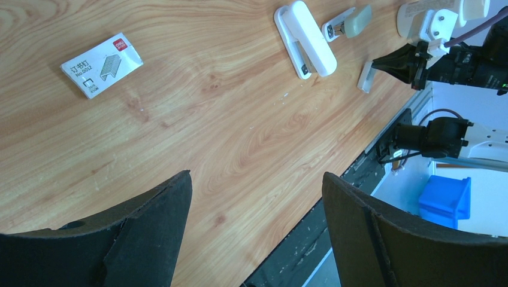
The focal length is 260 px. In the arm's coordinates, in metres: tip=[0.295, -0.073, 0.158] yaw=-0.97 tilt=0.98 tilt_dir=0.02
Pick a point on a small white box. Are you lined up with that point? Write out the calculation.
Small white box: pixel (106, 63)
Going straight down, the gripper lands at: (160, 146)
Gap right in the image ≈ -0.050 m
Gap up in the image ≈ 0.074 m
Image right, in the arm's axes = (cos(yaw), sin(yaw)) = (cos(-0.97), sin(-0.97)) = (0.565, -0.825)
Image up, in the arm's axes = (-sin(yaw), cos(yaw)) = (0.825, 0.565)
Move = gap right × image right + gap up × image up = -0.050 × (0.565, -0.825) + 0.074 × (0.825, 0.565) = (0.033, 0.083) m
Target = tip + move = (0.295, -0.073) + (0.033, 0.083) = (0.328, 0.010) m
Length of the move = √(0.033² + 0.083²) = 0.089 m
Lined up (within 0.02 m)? 0.089 ≥ 0.02, so no
